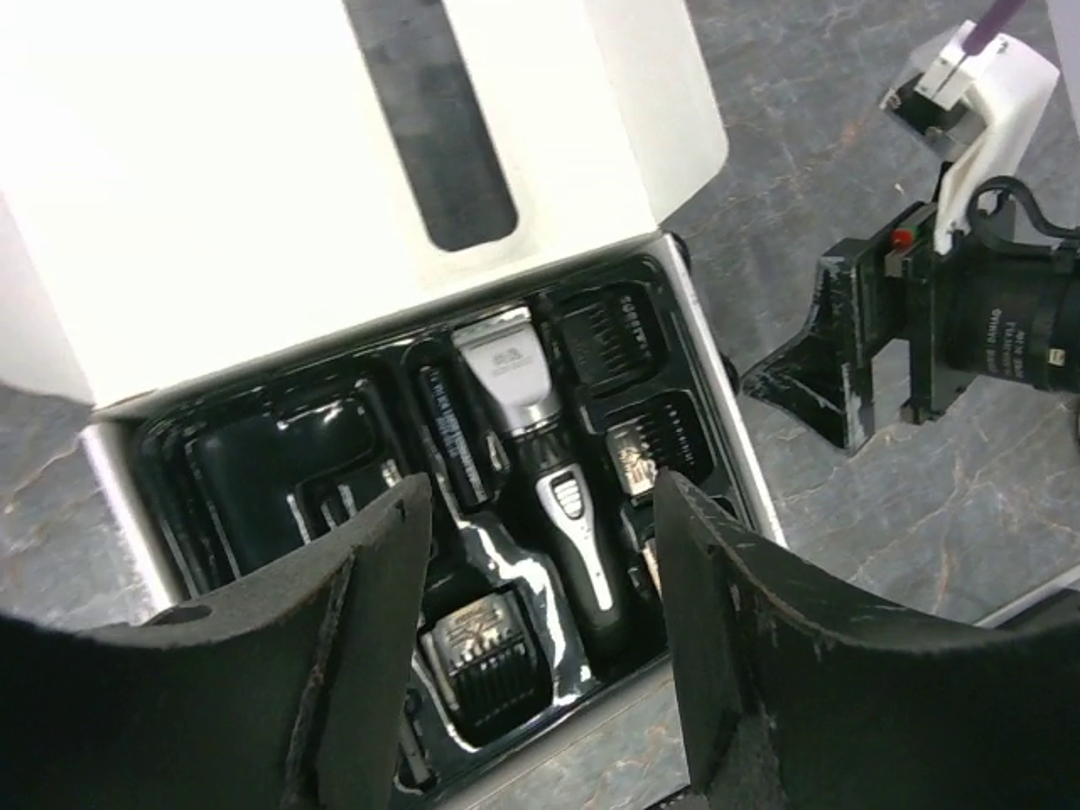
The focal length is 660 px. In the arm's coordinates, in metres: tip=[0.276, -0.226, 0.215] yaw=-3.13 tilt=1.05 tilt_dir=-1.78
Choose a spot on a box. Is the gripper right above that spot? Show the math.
Box: pixel (245, 215)
Spot straight below the gripper: (424, 491)
Error right in the picture ≈ -0.077 m
Error up in the picture ≈ 0.109 m
Picture right, in the arm's axes = (cos(yaw), sin(yaw)) = (cos(-3.13), sin(-3.13)) = (-1.000, -0.012)
Picture up, in the arm's axes = (-sin(yaw), cos(yaw)) = (0.012, -1.000)
Move = error right · picture right + error up · picture up = -0.077 · (-1.000, -0.012) + 0.109 · (0.012, -1.000) = (0.078, -0.108) m
New position = tip + move = (0.276, -0.226) + (0.078, -0.108) = (0.354, -0.334) m
Length of the move = √(0.078² + (-0.108)²) = 0.133 m
Lined up (within 0.02 m)? 0.133 ≥ 0.02, so no
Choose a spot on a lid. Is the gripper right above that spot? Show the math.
Lid: pixel (242, 181)
Spot straight below the gripper: (424, 491)
Error right in the picture ≈ -0.079 m
Error up in the picture ≈ 0.122 m
Picture right, in the arm's axes = (cos(yaw), sin(yaw)) = (cos(-3.13), sin(-3.13)) = (-1.000, -0.012)
Picture up, in the arm's axes = (-sin(yaw), cos(yaw)) = (0.012, -1.000)
Move = error right · picture right + error up · picture up = -0.079 · (-1.000, -0.012) + 0.122 · (0.012, -1.000) = (0.080, -0.121) m
New position = tip + move = (0.276, -0.226) + (0.080, -0.121) = (0.356, -0.347) m
Length of the move = √(0.080² + (-0.121)²) = 0.145 m
Lined up (within 0.02 m)? 0.145 ≥ 0.02, so no
